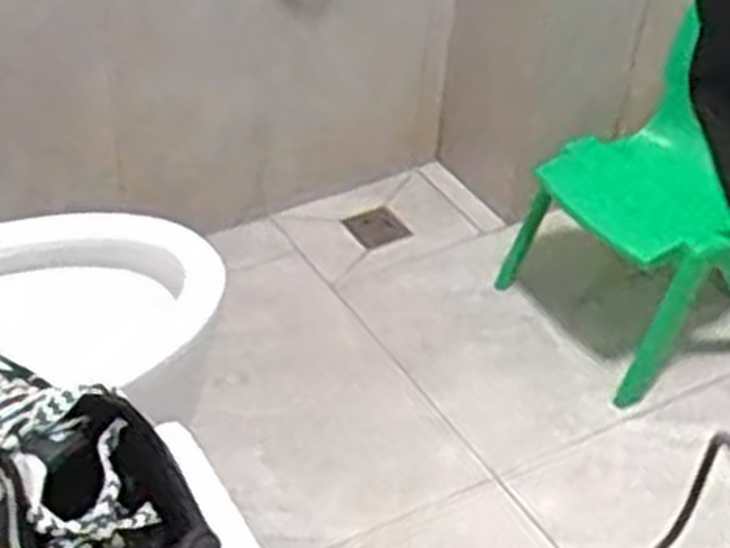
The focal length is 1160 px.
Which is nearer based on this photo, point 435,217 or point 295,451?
point 295,451

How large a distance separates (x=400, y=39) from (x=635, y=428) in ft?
2.470

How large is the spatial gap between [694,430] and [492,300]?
0.385 meters

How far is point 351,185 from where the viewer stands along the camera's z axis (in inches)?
83.17

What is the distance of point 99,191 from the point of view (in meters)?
1.738

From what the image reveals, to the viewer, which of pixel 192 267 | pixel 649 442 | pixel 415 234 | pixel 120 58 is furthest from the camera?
pixel 415 234

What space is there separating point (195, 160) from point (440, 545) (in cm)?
69.7

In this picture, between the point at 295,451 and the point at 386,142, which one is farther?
the point at 386,142

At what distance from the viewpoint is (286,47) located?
1.815 m

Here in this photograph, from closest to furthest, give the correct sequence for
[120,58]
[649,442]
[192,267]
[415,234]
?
[192,267] < [120,58] < [649,442] < [415,234]

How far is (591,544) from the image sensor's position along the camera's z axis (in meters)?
1.578

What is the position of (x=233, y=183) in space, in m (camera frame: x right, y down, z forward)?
(-0.216, -0.148, 1.906)

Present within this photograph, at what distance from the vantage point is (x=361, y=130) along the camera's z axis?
6.700 feet

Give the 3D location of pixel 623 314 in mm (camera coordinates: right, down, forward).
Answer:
(440, 71, 2032)

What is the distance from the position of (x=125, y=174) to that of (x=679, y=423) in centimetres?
89.8

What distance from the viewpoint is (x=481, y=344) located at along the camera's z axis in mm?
1875

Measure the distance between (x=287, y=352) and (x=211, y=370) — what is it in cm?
15.1

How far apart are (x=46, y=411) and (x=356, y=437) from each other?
1.165m

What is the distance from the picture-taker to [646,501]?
1627 mm

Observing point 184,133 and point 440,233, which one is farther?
point 440,233

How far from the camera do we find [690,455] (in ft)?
5.572

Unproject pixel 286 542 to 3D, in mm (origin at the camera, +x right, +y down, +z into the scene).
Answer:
(-104, 358, 1531)

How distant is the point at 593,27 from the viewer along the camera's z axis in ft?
5.945
